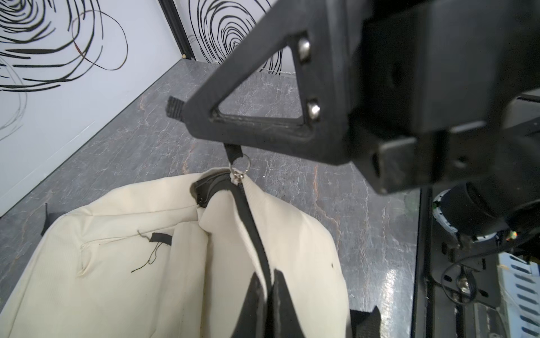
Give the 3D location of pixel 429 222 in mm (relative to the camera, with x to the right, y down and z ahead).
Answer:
(237, 71, 277)

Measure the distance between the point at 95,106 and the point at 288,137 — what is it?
632mm

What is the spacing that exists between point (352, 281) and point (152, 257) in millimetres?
267

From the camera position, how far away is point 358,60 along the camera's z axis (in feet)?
0.210

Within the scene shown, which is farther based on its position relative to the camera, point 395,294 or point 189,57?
point 189,57

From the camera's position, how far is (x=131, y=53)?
20.96 inches

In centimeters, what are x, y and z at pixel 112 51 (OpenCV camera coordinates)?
(-40.9, -29.3, 49.4)

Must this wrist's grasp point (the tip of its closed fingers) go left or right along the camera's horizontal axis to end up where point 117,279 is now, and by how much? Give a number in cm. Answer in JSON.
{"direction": "left", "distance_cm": 18.9}

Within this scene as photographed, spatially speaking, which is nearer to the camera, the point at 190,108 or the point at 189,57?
the point at 190,108

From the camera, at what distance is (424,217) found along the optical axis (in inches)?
11.29

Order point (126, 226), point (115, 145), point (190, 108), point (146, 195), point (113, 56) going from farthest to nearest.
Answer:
1. point (113, 56)
2. point (115, 145)
3. point (146, 195)
4. point (126, 226)
5. point (190, 108)

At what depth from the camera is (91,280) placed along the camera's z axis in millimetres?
237

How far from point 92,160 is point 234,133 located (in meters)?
0.514

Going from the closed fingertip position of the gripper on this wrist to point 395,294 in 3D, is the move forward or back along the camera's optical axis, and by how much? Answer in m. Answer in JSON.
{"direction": "forward", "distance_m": 0.147}

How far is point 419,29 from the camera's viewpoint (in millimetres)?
43

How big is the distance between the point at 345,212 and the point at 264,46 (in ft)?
0.939

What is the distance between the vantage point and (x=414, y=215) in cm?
29.0

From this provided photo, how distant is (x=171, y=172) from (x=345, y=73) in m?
0.395

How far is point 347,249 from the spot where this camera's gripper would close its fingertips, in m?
0.223

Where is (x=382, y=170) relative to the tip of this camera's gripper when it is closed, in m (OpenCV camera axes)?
(0.036, -0.050, -0.035)

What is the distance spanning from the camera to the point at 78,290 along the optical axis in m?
0.231

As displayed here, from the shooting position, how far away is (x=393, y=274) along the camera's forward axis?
10.01 inches

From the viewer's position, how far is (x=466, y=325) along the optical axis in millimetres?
218

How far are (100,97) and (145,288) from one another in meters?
0.508

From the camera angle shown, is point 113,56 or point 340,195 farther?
point 113,56

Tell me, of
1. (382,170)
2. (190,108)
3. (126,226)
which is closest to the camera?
(382,170)

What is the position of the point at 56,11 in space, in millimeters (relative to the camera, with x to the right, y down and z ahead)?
(-445, -313, 397)
